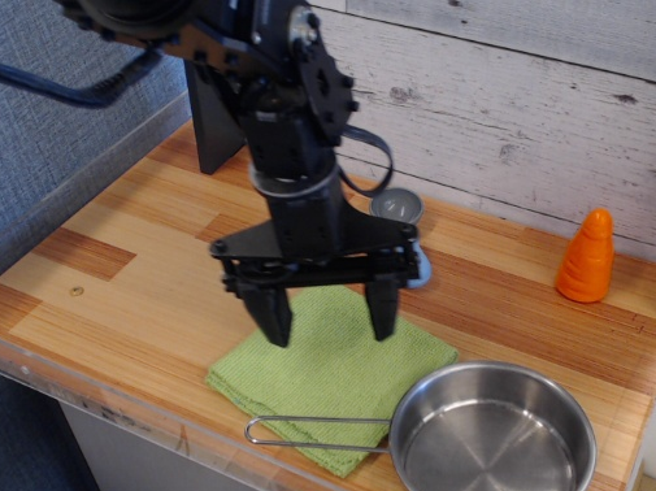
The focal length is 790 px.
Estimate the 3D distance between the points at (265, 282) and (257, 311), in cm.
1.8
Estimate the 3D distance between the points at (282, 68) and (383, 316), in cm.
15.4
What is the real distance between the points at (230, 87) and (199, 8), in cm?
10.4
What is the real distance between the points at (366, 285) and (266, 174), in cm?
7.8
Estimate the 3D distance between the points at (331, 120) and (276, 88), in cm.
2.8
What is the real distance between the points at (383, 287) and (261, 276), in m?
0.063
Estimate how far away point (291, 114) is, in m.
0.320
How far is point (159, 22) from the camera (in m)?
0.232
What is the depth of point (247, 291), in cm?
39.5
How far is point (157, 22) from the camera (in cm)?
23.2
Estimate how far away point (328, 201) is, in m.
0.357
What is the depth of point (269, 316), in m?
0.408
